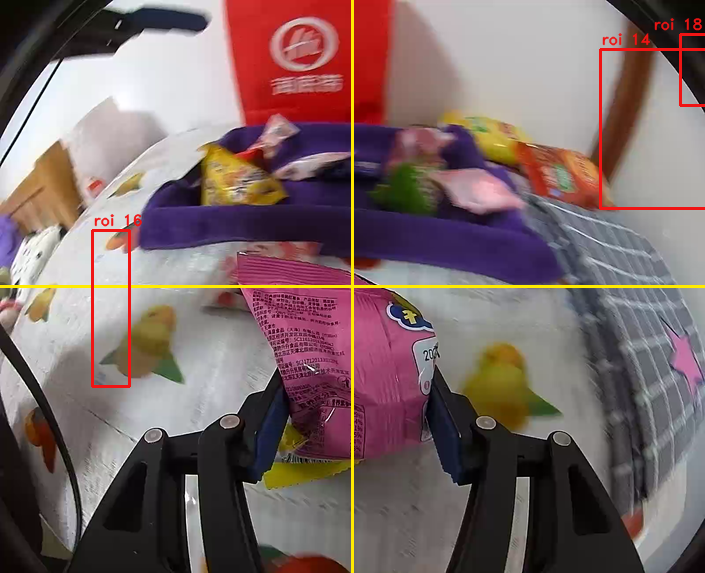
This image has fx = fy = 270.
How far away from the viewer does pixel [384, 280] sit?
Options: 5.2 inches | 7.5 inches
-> 7.5 inches
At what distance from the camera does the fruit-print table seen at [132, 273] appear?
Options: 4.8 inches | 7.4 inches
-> 7.4 inches
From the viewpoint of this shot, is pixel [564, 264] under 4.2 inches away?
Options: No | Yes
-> No
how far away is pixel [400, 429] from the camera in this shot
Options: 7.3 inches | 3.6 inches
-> 3.6 inches
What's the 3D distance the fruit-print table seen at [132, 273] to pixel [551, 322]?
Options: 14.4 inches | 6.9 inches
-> 14.4 inches
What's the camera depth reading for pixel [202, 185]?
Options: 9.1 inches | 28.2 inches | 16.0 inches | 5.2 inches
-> 9.1 inches
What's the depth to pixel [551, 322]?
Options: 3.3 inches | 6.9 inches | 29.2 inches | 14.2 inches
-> 6.9 inches
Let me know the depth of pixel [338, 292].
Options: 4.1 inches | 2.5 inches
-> 4.1 inches
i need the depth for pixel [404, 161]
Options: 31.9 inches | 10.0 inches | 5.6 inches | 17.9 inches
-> 10.0 inches
